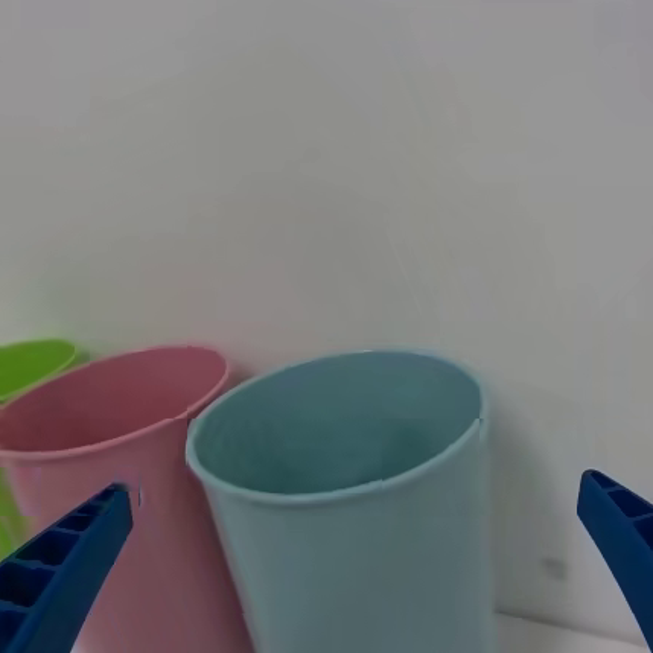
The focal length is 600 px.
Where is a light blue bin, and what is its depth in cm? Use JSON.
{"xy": [356, 539], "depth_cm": 26.4}
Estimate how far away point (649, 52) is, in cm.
29.9
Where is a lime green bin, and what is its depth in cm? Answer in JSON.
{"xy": [14, 363], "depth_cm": 56.9}
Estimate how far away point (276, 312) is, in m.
0.45
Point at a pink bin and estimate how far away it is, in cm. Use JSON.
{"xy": [171, 623], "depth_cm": 38.2}
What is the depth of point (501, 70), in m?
0.33
